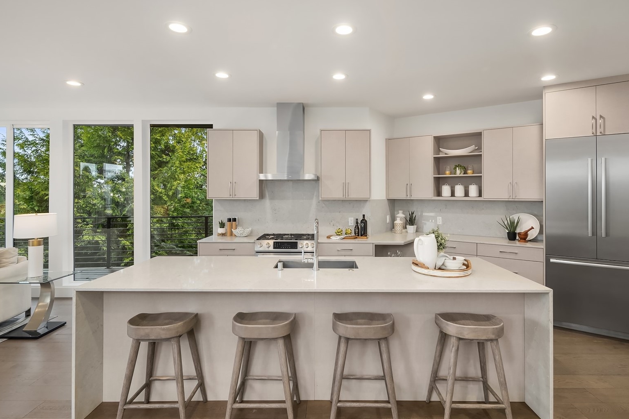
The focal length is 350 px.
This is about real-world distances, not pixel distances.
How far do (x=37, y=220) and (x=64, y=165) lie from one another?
156 centimetres

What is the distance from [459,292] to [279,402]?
133 cm

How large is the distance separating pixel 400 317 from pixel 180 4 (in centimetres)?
243

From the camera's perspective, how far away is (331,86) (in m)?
3.76

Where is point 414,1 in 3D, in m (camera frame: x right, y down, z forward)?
(0.61, -1.27, 2.16)

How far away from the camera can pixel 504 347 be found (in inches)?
88.6

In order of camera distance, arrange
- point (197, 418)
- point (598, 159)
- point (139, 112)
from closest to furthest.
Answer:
point (197, 418) → point (598, 159) → point (139, 112)

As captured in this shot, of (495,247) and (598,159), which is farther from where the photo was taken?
(495,247)

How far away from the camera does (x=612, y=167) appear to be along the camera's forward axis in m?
3.26

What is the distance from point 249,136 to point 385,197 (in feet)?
6.67

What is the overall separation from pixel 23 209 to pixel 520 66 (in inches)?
245

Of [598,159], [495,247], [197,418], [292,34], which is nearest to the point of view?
[197,418]

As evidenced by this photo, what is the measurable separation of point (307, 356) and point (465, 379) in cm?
101

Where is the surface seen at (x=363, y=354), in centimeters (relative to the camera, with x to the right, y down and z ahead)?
(33, 96, 231)

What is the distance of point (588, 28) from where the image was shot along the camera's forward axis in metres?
2.42

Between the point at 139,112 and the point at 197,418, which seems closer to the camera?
the point at 197,418

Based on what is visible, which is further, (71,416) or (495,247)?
(495,247)

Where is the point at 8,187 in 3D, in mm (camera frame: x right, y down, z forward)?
(-4092, -287, 4880)

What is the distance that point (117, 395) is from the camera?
2367mm

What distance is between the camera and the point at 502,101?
14.1ft

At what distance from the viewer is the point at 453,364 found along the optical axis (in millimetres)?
1937

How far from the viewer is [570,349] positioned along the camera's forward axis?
3.06 meters

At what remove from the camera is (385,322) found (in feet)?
6.59
